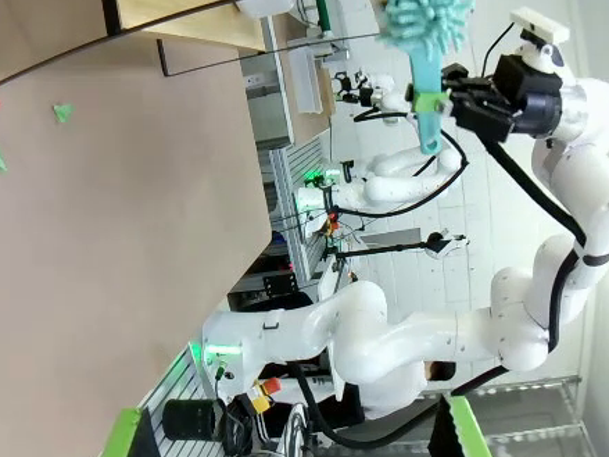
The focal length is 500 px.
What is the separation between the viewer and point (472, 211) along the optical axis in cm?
336.4

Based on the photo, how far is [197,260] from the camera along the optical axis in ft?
2.529

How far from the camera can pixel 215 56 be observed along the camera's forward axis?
3.101ft

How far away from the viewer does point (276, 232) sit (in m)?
2.155

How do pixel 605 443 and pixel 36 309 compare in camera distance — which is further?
pixel 605 443

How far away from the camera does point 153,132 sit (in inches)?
26.57

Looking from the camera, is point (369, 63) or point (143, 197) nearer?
point (143, 197)

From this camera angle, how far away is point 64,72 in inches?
19.07

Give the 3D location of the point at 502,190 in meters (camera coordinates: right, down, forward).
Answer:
(1.361, -0.274, 3.275)

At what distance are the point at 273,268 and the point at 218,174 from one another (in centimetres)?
135.2

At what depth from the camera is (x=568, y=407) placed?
3.333m

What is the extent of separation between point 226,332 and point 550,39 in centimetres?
82.1

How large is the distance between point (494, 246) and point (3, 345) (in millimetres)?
3430

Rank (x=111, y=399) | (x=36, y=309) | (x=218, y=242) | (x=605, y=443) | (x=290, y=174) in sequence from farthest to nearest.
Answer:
1. (x=605, y=443)
2. (x=290, y=174)
3. (x=218, y=242)
4. (x=111, y=399)
5. (x=36, y=309)

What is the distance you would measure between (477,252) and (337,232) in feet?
4.460

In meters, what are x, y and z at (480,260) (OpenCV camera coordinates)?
(1.262, 0.211, 3.447)

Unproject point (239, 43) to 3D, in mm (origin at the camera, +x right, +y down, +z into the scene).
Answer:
(-75, -222, 572)

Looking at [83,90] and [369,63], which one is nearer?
[83,90]

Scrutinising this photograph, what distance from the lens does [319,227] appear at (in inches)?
87.51

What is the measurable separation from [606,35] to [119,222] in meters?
3.002

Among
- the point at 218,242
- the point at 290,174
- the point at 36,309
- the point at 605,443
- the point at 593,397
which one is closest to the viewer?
the point at 36,309

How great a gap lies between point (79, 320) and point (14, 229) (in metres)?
0.123

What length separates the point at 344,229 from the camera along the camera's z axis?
105.68 inches
